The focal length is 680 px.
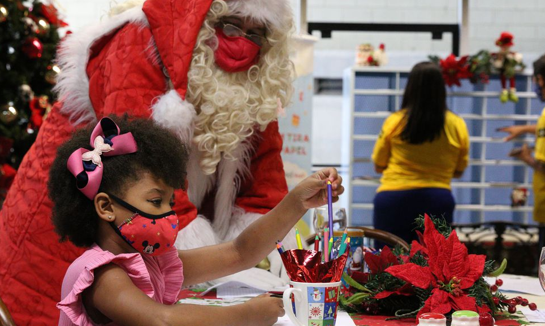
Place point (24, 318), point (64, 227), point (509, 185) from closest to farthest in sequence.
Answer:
point (64, 227) → point (24, 318) → point (509, 185)

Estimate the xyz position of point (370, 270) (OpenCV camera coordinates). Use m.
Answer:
(0.20, 0.22, 1.39)

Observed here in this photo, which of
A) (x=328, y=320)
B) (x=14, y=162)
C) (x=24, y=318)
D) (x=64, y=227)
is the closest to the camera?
(x=328, y=320)

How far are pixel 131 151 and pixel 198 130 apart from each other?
0.68 m

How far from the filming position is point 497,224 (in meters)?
3.35

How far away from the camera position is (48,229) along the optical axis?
1893mm

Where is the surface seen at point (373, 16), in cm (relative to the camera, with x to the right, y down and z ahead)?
(96, -140, 652)

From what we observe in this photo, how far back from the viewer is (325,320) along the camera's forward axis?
1.10 meters

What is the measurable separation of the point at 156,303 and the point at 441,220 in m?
0.57

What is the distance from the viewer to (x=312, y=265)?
3.63 feet

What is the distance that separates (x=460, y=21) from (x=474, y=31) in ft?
1.82

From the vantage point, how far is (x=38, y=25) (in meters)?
3.71

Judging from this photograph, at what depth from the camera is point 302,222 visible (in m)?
3.43

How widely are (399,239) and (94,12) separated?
179 inches

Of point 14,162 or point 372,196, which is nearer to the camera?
point 14,162

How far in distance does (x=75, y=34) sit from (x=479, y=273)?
1431 millimetres

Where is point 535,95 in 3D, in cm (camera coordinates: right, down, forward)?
(215, -55, 561)

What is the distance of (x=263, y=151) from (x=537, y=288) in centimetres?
88

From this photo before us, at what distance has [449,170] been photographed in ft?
11.9

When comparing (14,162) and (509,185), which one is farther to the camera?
(509,185)

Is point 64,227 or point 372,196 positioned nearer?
point 64,227

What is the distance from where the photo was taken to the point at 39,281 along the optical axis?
1884mm

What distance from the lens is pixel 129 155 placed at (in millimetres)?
1294
